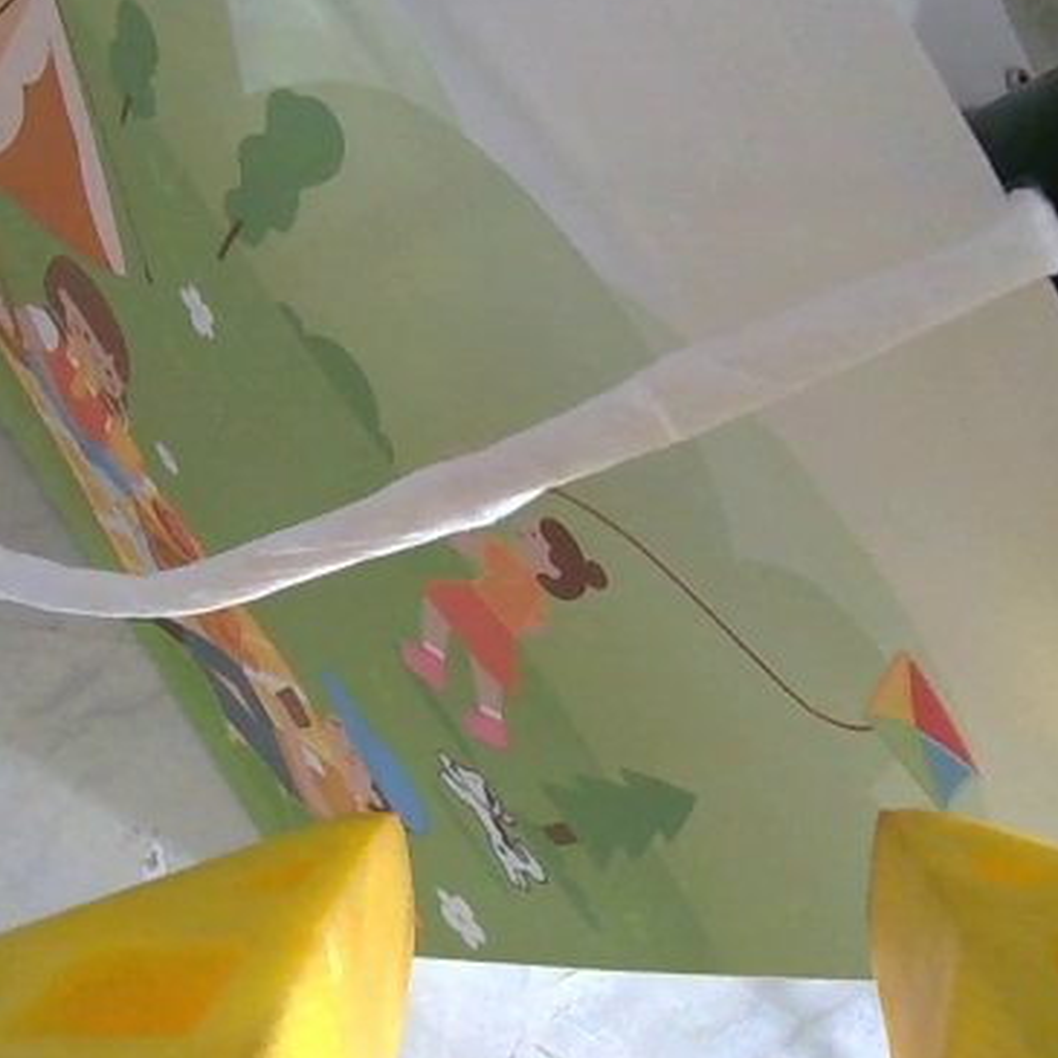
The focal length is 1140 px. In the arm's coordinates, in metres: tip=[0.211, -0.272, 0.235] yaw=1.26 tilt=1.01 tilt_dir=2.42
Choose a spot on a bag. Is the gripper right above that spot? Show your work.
Bag: pixel (810, 540)
Where the gripper would land: (133, 941)
Error right in the picture: about 0.018 m
Error up in the picture: about 0.032 m
Picture right, in the arm's axes = (cos(yaw), sin(yaw)) = (cos(1.26), sin(1.26)) = (0.306, 0.952)
Picture up, in the arm's axes = (-sin(yaw), cos(yaw)) = (-0.952, 0.306)
Move = error right * picture right + error up * picture up = 0.018 * (0.306, 0.952) + 0.032 * (-0.952, 0.306) = (-0.025, 0.027) m
Target = tip + move = (0.211, -0.272) + (-0.025, 0.027) = (0.186, -0.245) m
Distance to move = sqrt((-0.025)^2 + 0.027^2) = 0.037 m
Lined up (within 0.02 m)? 0.037 >= 0.02, so no
